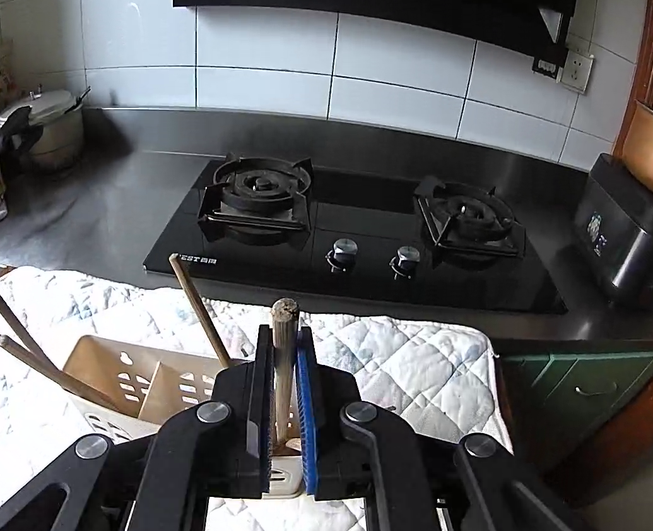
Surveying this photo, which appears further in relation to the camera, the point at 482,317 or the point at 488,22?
the point at 488,22

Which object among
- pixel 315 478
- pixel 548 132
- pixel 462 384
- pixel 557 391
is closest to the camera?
pixel 315 478

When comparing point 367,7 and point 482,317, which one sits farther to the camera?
point 367,7

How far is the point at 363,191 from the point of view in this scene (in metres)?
0.867

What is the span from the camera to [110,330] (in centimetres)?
44.1

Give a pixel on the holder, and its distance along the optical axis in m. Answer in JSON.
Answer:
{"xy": [128, 380], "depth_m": 0.297}

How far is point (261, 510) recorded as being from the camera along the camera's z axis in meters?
0.310

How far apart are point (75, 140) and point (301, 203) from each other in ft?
2.007

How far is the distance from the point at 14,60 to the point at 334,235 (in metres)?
1.065

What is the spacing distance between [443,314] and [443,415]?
0.201 metres

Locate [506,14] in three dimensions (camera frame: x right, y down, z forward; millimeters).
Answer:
(414, -530, 651)

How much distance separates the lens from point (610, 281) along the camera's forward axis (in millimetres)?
638

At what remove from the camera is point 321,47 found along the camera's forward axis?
2.590 feet

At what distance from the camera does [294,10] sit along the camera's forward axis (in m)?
0.733

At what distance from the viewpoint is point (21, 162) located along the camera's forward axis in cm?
72.7

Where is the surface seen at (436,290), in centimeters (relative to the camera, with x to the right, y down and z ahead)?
(18.4, 4.3, 63.2)

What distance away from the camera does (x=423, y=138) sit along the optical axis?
2.939 feet

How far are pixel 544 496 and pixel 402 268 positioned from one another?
59.9 cm
